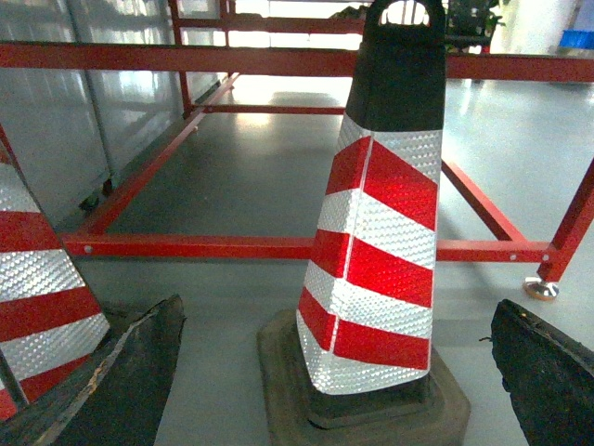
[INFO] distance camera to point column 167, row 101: 184.9 centimeters.
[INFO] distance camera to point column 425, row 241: 51.7 centimeters.
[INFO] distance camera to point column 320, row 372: 59.3 centimeters.
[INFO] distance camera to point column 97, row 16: 118.5 centimeters.
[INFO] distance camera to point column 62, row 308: 54.9 centimeters.
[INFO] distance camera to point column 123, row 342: 7.6 centimeters.
